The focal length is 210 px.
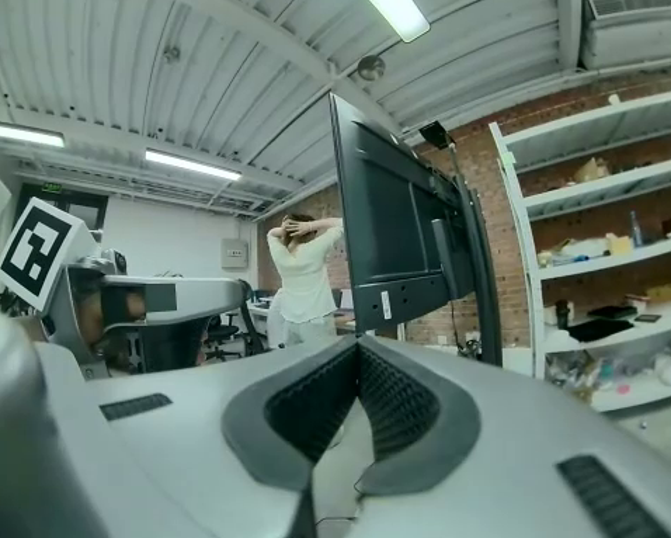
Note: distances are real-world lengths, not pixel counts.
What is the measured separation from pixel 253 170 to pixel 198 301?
11.128 feet

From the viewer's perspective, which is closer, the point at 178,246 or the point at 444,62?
the point at 444,62

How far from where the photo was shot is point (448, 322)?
1832 millimetres

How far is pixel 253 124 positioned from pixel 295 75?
83.9cm

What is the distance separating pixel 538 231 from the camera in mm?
1225

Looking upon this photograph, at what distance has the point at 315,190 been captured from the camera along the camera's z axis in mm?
3108

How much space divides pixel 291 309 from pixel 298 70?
1.93 m

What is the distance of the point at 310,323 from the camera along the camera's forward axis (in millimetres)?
1303

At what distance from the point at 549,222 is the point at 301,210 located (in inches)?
130.32

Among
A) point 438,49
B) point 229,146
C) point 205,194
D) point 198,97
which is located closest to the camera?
point 438,49

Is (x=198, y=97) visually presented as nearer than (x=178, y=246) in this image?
Yes

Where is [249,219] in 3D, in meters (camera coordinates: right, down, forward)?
(-1.977, -1.069, 4.600)

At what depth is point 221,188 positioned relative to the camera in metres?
3.06

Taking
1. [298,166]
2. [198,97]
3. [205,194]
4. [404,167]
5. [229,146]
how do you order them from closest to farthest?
[404,167] < [198,97] < [229,146] < [298,166] < [205,194]

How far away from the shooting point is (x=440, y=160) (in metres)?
1.80

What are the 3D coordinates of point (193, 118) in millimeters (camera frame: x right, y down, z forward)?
(-1634, -1574, 1774)

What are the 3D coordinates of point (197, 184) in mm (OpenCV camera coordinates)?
(-2416, -1358, 3165)

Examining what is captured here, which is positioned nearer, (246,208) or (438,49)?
(438,49)

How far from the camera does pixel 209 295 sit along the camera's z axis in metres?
0.14

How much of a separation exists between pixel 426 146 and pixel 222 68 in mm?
2127

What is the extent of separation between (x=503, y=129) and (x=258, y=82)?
7.569ft

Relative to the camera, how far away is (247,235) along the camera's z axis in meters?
4.58

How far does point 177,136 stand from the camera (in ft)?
6.59
